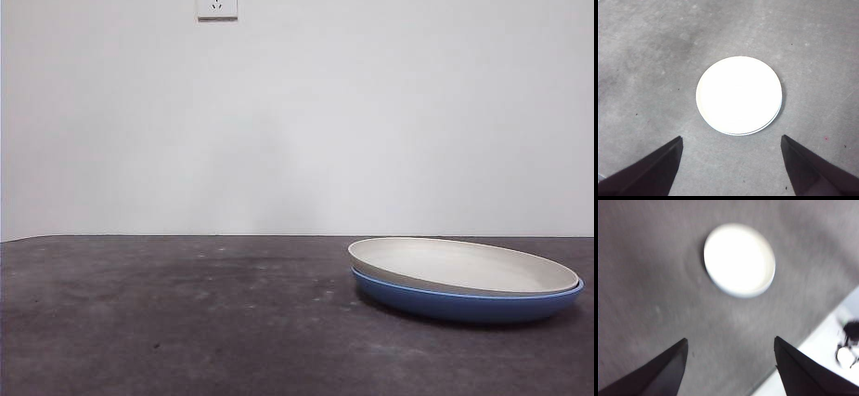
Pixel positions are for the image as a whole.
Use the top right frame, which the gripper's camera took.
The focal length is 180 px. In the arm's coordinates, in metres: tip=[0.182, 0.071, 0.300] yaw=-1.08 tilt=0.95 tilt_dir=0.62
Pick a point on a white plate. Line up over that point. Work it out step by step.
White plate: at (739, 94)
Where the gripper would land: (756, 190)
Error right in the image ≈ -0.028 m
Error up in the image ≈ 0.212 m
Image right, in the arm's axes = (cos(yaw), sin(yaw)) = (cos(-1.08), sin(-1.08)) = (0.471, -0.882)
Image up, in the arm's axes = (-sin(yaw), cos(yaw)) = (0.882, 0.471)
Move = error right × image right + error up × image up = -0.028 × (0.471, -0.882) + 0.212 × (0.882, 0.471) = (0.174, 0.125) m
Goal = tip + move = (0.182, 0.071) + (0.174, 0.125) = (0.356, 0.196) m
Length of the move = √(0.174² + 0.125²) = 0.214 m
Lined up before moving (within 0.02 m)? 0.214 ≥ 0.02, so no
